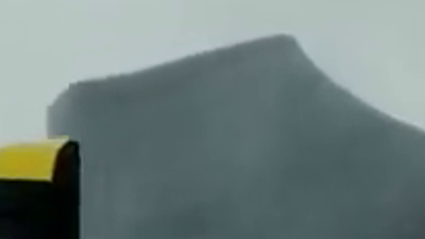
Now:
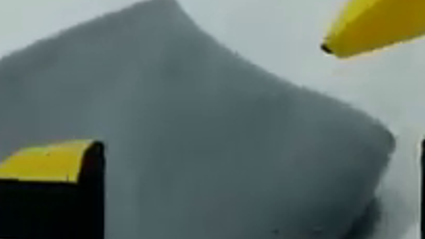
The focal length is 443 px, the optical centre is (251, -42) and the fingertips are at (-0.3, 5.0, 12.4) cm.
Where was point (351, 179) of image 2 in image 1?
out of view
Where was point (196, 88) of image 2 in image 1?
[309, 118]
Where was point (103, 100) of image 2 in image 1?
[218, 121]
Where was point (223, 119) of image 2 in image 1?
[338, 146]
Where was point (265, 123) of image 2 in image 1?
[372, 153]
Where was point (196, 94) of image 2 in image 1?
[308, 124]
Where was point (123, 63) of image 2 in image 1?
[252, 91]
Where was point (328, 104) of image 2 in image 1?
out of view
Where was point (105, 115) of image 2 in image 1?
[217, 134]
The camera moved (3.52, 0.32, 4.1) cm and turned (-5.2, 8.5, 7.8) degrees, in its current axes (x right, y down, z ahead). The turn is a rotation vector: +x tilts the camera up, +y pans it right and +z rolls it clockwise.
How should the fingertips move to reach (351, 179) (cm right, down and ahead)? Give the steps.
In image 1: out of view, so can't triangulate
Estimated depth ≈ 15.0 cm
Right of the camera ≈ 3.8 cm
Down from the camera ≈ 8.5 cm
From the fingertips = (right, down, depth) - fingertips = (3.8, 8.5, 15.0) - (-0.3, 5.0, 12.4) = (4.1, 3.5, 2.6) cm
Would the fingertips close on that exact spot? no
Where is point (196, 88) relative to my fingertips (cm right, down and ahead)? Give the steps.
In image 1: (309, 118)
Lens distortion: too large to triangulate
Estimated depth ≈ 19.9 cm
Right of the camera ≈ -2.6 cm
Down from the camera ≈ 6.1 cm
From the fingertips = (right, down, depth) - fingertips = (-2.6, 6.1, 19.9) - (-0.3, 5.0, 12.4) = (-2.3, 1.1, 7.5) cm
Would the fingertips close on that exact spot? no
